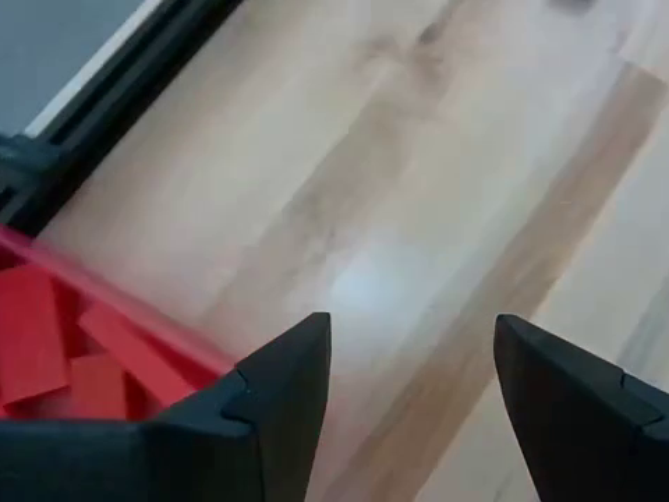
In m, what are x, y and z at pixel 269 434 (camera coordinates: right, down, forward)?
(-0.009, 0.025, 0.061)

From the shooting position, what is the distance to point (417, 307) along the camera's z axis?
215 mm

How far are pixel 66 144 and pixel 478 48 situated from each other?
0.705 feet

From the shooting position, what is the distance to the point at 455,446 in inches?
7.89

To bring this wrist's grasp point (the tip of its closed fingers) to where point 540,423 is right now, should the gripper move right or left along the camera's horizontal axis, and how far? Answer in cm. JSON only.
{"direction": "right", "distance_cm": 1.8}

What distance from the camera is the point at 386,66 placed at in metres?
0.242

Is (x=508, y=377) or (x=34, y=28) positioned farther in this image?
(x=34, y=28)

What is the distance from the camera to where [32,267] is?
0.217m

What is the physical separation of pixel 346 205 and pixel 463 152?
66 mm

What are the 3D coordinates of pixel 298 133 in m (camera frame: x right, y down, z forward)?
(-0.018, -0.062, 0.240)

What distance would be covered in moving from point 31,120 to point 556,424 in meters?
0.278

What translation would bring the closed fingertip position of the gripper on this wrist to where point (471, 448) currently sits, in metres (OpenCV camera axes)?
(0.043, 0.070, 0.091)

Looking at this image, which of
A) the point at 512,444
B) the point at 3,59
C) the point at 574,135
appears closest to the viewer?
the point at 512,444

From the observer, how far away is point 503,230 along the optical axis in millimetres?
218

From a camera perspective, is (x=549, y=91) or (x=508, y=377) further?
(x=549, y=91)

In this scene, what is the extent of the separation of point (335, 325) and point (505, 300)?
0.083 metres

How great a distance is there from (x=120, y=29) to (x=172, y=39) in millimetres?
32

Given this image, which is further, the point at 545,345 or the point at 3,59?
the point at 3,59

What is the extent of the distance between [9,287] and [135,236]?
0.188 ft

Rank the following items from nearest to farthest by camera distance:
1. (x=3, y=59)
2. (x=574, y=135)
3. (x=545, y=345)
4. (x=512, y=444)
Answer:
1. (x=545, y=345)
2. (x=512, y=444)
3. (x=574, y=135)
4. (x=3, y=59)

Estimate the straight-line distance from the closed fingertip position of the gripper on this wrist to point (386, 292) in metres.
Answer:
0.110

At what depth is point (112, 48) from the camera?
243 mm

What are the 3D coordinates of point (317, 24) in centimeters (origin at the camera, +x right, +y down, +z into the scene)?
(-0.9, -12.5, 25.2)

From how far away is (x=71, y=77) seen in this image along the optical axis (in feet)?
0.819

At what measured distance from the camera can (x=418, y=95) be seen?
237 millimetres

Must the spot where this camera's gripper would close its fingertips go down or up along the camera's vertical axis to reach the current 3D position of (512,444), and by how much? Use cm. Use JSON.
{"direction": "down", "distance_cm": 6.8}

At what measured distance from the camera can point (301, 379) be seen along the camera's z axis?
2.97 inches
